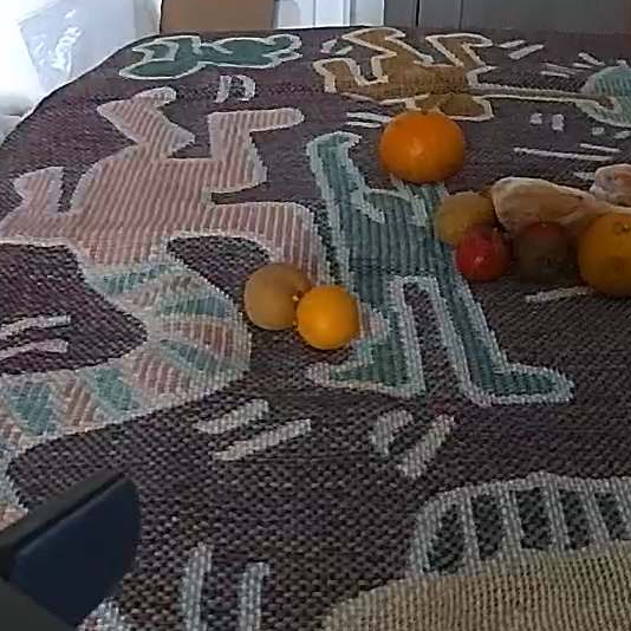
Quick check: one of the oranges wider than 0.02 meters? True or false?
true

